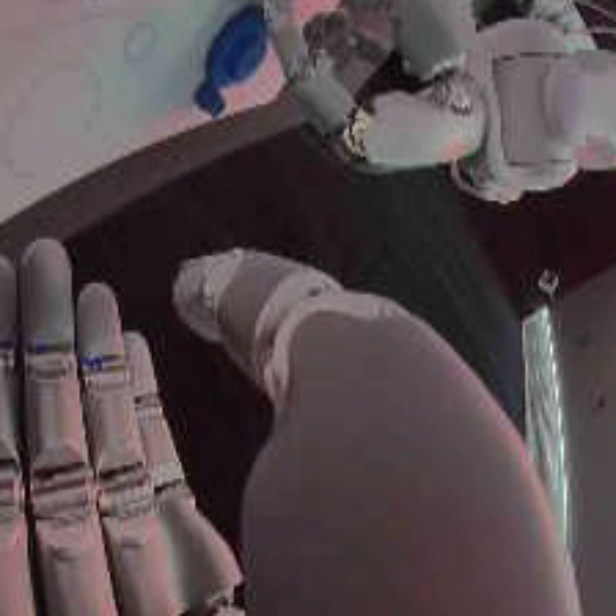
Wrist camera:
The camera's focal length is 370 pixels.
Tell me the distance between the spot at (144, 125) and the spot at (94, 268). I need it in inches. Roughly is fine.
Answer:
5 inches.
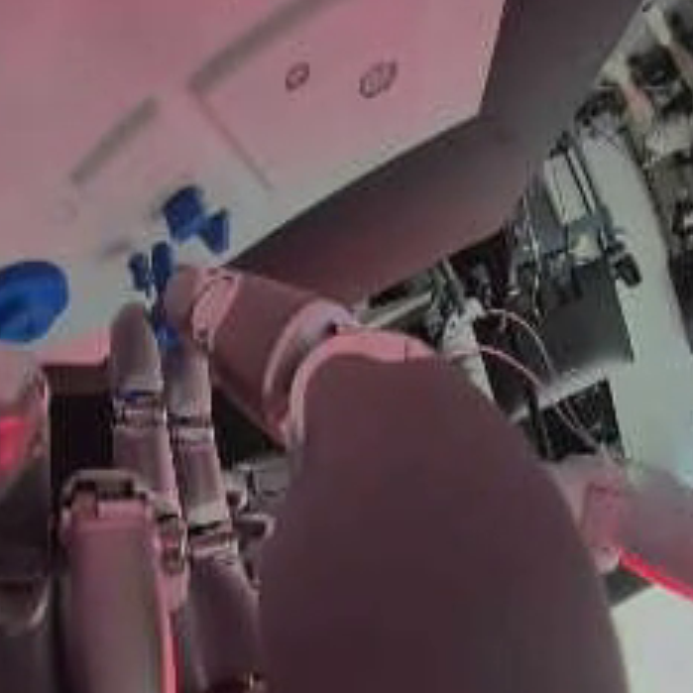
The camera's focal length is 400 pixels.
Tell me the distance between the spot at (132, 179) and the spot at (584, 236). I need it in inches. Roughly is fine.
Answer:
61 inches.
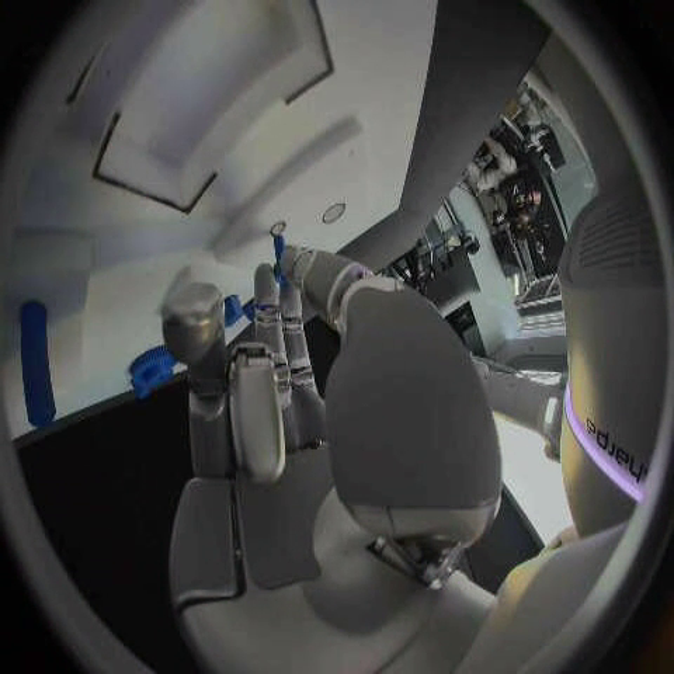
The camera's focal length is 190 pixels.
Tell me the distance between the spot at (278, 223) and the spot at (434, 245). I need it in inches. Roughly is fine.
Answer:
59 inches.
